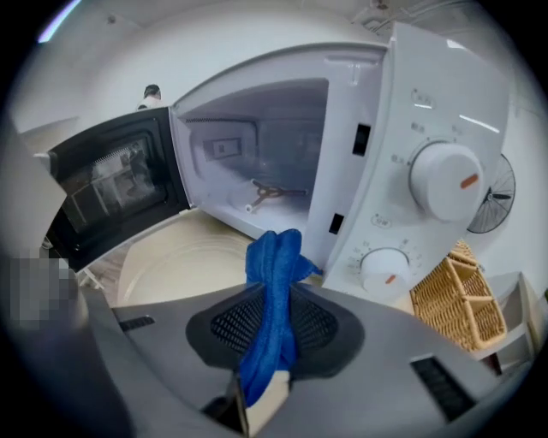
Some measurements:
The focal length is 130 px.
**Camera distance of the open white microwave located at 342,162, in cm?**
About 9.7 cm.

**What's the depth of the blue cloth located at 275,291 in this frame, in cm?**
About 10.2 cm.

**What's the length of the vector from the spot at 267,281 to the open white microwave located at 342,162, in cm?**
About 12.0 cm.

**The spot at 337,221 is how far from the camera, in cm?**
About 12.4 cm.

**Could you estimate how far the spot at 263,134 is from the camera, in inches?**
About 14.9 in.

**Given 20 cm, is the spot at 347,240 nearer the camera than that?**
Yes.

